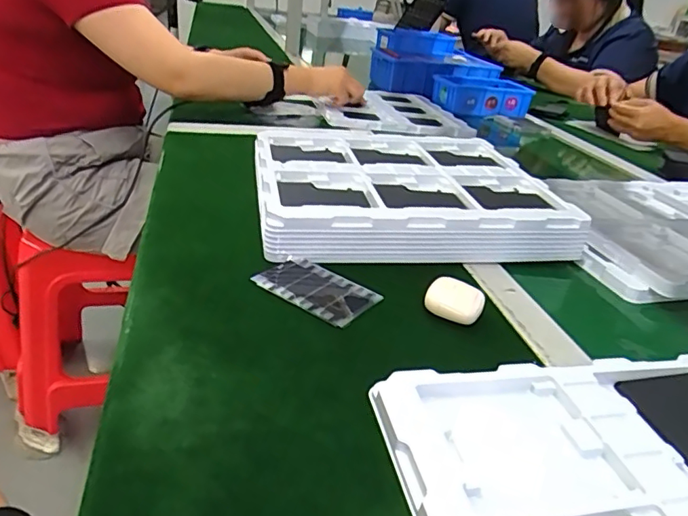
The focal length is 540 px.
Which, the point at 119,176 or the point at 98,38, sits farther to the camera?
the point at 119,176

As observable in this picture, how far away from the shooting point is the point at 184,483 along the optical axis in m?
0.277

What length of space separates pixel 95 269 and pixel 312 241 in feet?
2.319

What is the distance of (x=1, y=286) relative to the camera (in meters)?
1.270

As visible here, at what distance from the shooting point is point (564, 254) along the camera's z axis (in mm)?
572

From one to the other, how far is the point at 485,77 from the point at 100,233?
93.8cm

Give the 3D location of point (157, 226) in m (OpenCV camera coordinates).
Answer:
(-0.187, -0.032, 0.538)

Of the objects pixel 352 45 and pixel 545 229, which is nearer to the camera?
pixel 545 229

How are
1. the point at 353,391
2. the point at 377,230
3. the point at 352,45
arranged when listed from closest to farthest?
the point at 353,391
the point at 377,230
the point at 352,45

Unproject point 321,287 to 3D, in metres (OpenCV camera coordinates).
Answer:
(-0.019, 0.026, 0.469)

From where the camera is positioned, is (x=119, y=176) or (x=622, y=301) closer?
(x=622, y=301)

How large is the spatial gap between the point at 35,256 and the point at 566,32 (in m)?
2.197

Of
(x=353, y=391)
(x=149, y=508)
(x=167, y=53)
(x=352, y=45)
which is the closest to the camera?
(x=149, y=508)

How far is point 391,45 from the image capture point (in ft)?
4.711

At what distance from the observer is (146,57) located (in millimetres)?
852

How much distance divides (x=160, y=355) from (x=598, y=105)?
4.161 ft

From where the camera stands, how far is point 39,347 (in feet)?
3.738

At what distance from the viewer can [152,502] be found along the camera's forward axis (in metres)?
0.264

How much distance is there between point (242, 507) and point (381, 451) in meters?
0.087

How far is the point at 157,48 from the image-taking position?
0.845m

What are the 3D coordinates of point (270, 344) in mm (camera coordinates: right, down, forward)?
(-54, 64, 397)

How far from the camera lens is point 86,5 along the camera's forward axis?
82.7 centimetres

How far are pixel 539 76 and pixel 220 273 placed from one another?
1530 mm
